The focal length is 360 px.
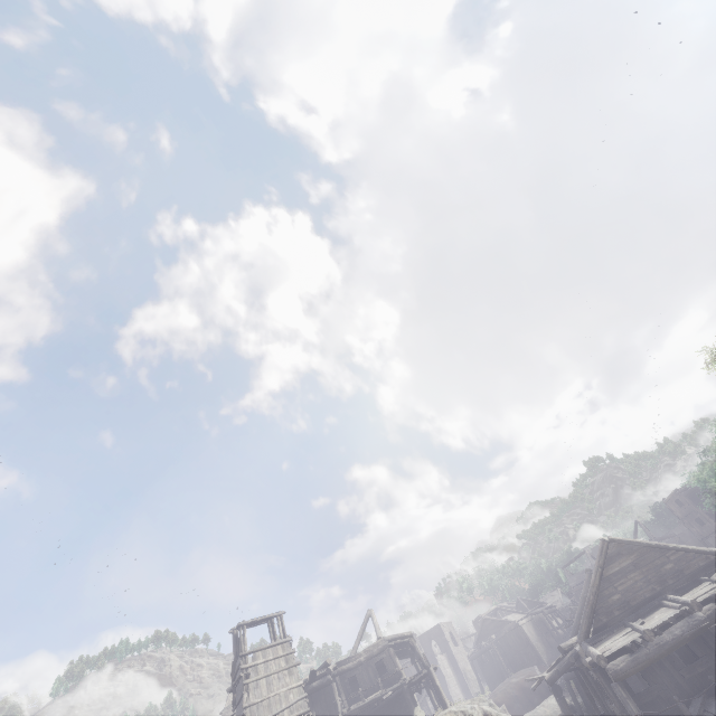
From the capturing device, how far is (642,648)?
14.7 meters

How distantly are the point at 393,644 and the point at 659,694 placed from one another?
70.9 ft

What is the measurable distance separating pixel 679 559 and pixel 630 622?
425 cm

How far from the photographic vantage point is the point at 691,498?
2003 inches

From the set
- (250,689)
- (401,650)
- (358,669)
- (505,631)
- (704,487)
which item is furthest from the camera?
(505,631)

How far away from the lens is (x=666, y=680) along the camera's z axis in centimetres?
1527

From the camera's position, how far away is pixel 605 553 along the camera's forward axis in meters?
18.8

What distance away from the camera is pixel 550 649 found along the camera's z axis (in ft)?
176

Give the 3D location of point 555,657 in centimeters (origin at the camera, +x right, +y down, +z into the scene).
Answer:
(2830, 4289, 5131)

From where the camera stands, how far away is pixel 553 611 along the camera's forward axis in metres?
57.9

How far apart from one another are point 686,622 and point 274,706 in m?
21.6

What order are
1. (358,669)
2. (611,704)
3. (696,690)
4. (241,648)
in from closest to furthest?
(696,690) < (611,704) < (241,648) < (358,669)

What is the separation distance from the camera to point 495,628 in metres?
55.8

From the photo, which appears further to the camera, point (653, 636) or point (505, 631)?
point (505, 631)

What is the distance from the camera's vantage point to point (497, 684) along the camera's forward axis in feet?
168

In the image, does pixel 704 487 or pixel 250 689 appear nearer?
pixel 250 689

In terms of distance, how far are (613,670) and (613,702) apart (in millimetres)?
2239

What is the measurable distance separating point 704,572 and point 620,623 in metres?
4.75

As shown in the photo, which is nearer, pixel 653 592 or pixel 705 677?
pixel 705 677

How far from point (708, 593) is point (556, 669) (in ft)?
30.2

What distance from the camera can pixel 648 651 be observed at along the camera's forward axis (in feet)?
47.7

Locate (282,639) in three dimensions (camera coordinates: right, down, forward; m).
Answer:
(-5.04, 18.78, 23.89)

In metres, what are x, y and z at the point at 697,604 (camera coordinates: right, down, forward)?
(14.02, 10.19, 14.78)
